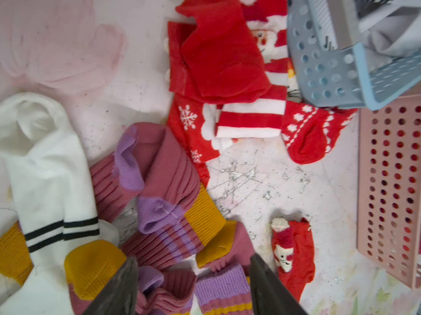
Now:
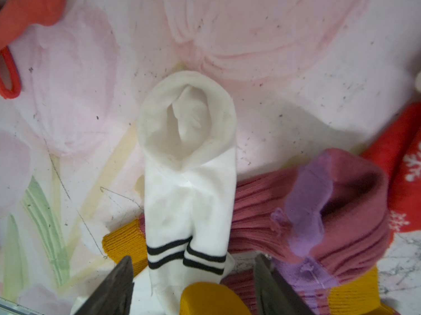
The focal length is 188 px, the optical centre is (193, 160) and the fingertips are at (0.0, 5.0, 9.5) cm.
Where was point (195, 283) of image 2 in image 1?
[74, 248]
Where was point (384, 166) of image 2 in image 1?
[177, 126]
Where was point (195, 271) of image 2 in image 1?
[75, 240]
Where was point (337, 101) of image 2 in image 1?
[138, 95]
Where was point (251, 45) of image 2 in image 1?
[69, 72]
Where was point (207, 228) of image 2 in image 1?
[70, 199]
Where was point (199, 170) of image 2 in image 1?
[51, 157]
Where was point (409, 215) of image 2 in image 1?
[198, 150]
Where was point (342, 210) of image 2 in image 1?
[156, 156]
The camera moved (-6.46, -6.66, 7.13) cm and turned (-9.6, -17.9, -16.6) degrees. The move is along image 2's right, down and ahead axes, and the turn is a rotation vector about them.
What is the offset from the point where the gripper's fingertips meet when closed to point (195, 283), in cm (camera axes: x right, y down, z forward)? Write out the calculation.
In image 1: (74, 248)
Lens distortion: small
Corrected for the turn = (74, 248) rotated by (9.6, 17.9, 16.6) degrees = (136, 180)
Parallax in y = 180 - 283 = -103 px
Pixels from centre = 180 - 160 = 20 px
Depth = (focal length * move down - pixels from centre * move ahead) / parallax = (188 * (-6.66) - 20 * 7.13) / (-103) = (-1252.08 - 142.6) / (-103) = -1394.68 / (-103) = 13.5 cm
Right of the camera ≈ 0.1 cm
Down from the camera ≈ 8.3 cm
Offset = (right, down, depth) - fingertips = (0.1, 8.3, 13.5) - (0.0, 5.0, 9.5) = (0.1, 3.3, 4.0) cm
Between the fingers? no
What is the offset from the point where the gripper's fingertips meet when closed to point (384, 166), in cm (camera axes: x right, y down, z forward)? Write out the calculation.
In image 1: (177, 126)
Lens distortion: small
Corrected for the turn = (177, 126) rotated by (9.6, 17.9, 16.6) degrees = (253, 96)
Parallax in x = 253 - 384 = -131 px
Pixels from centre = 253 - 193 = 60 px
Depth = (focal length * move right - pixels from centre * move ahead) / parallax = (188 * (-6.46) - 60 * 7.13) / (-131) = (-1214.48 - 427.8) / (-131) = -1642.28 / (-131) = 12.5 cm
Right of the camera = (x - centre x) * depth / focal length = (384 - 193) * 12.5 / 188 = 12.7 cm
Down from the camera = (y - centre y) * depth / focal length = (166 - 160) * 12.5 / 188 = 0.4 cm
Offset = (right, down, depth) - fingertips = (12.7, 0.4, 12.5) - (0.0, 5.0, 9.5) = (12.7, -4.6, 3.0) cm
Between the fingers? no
